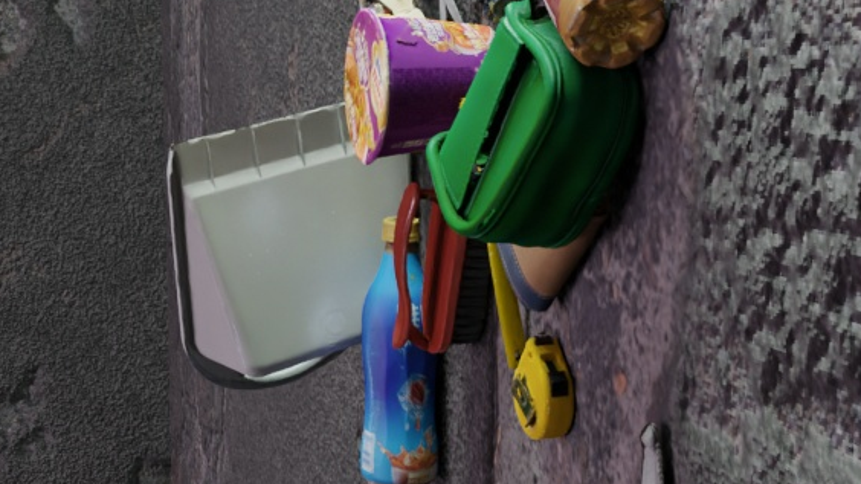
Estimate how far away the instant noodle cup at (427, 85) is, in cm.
100.6
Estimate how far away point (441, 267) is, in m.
1.007
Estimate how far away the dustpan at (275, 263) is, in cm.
121.0
